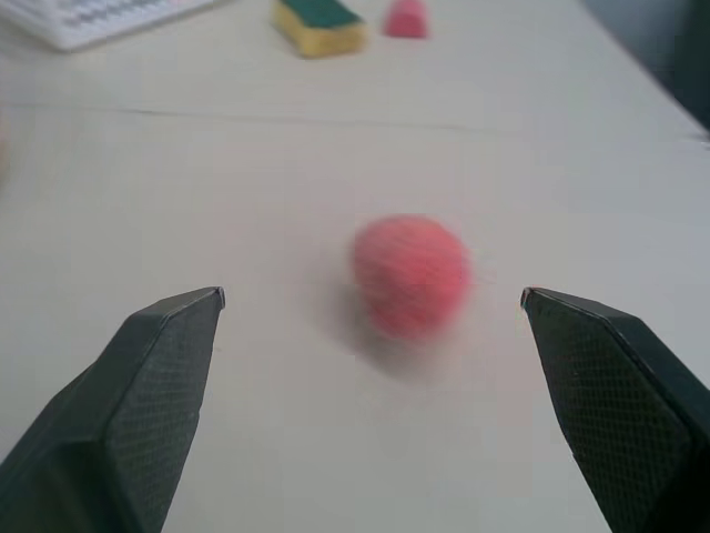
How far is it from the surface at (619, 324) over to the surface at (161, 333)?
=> 0.075 meters
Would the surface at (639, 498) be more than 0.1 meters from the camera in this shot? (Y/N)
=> N
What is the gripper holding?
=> Nothing
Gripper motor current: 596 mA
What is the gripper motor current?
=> 596 mA
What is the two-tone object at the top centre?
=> A sponge
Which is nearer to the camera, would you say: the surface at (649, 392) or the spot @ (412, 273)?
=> The surface at (649, 392)
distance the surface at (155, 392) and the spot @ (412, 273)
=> 0.138 meters
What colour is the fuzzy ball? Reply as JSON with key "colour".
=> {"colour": "red"}
